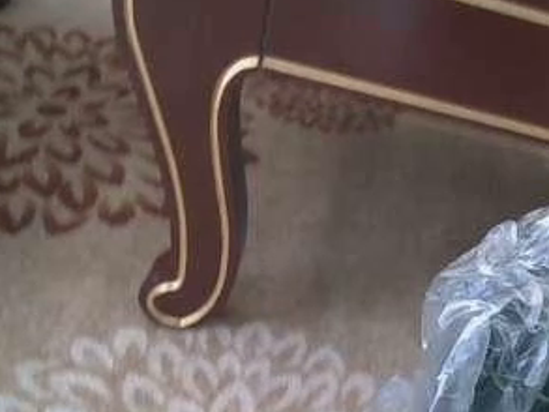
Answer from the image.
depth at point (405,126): 128 cm
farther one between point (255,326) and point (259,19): Point (255,326)
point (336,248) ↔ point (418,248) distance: 12 cm
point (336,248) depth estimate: 96 cm
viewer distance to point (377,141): 122 cm
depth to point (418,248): 99 cm
